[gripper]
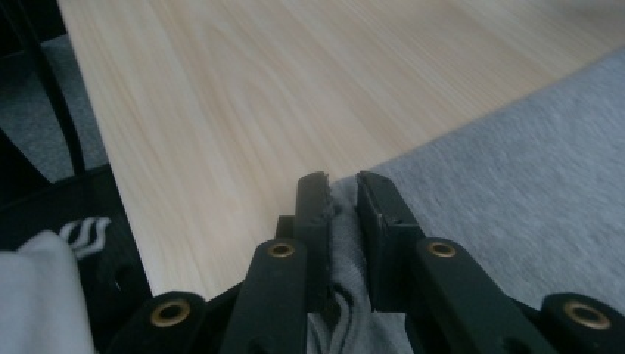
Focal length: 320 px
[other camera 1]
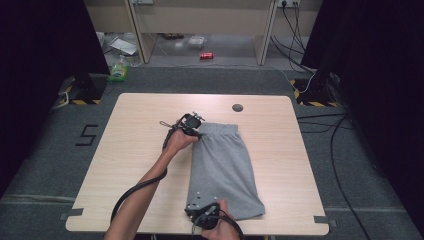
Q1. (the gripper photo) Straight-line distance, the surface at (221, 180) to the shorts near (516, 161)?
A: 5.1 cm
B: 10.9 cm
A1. B

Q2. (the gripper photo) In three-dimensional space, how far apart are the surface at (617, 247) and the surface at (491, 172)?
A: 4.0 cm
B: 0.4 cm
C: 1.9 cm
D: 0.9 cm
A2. A

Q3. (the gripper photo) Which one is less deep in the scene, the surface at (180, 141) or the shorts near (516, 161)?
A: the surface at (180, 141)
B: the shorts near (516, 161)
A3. B

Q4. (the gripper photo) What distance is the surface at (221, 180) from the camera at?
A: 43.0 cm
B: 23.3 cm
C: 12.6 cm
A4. C

